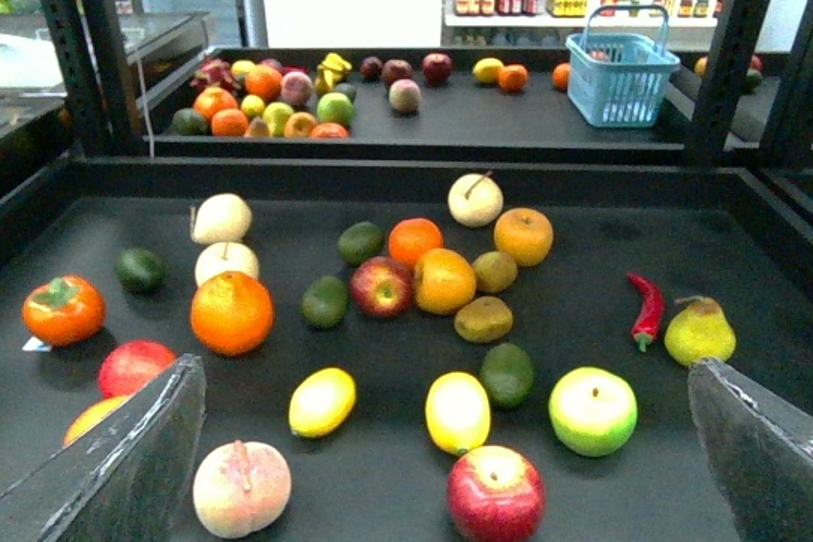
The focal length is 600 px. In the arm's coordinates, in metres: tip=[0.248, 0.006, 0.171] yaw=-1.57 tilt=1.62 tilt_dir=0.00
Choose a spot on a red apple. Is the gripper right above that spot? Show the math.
Red apple: pixel (496, 497)
Going straight down, the gripper lands: below the image
Offset right in the image ≈ 0.065 m
Offset up in the image ≈ 0.258 m
Image right, in the arm's axes = (cos(yaw), sin(yaw)) = (cos(-1.57), sin(-1.57)) = (0.001, -1.000)
Image up, in the arm's axes = (-sin(yaw), cos(yaw)) = (1.000, 0.001)
Move = offset right × image right + offset up × image up = 0.065 × (0.001, -1.000) + 0.258 × (1.000, 0.001) = (0.258, -0.065) m
Target = tip + move = (0.248, 0.006) + (0.258, -0.065) = (0.506, -0.059) m
Length of the move = √(0.258² + (-0.065)²) = 0.266 m
Lined up (within 0.02 m)? 0.266 ≥ 0.02, so no
